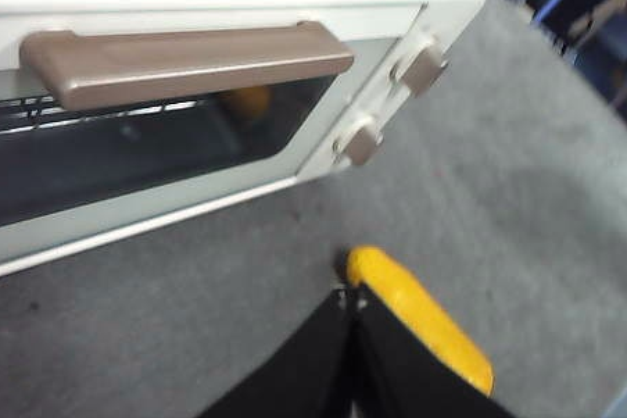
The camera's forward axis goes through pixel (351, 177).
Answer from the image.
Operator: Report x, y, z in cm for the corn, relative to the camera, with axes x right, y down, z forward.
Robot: 4.6, 9.7, 43.5
